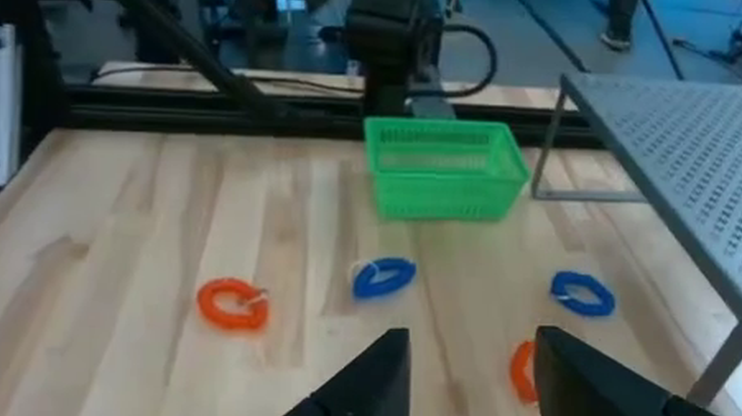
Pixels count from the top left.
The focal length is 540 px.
Would someone be mistaken to describe the orange coil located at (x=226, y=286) as bigger than the green tray located at (x=448, y=155)?

yes

Does hugging the right side of the frame give less or more clearance from the orange coil than hugging the left side?

more

Is it a mistake to think the orange coil is smaller in real life than the green tray located at (x=448, y=155)?

no

To protect a centred gripper from the orange coil, on which side should a bumper pad go, right or left?

left

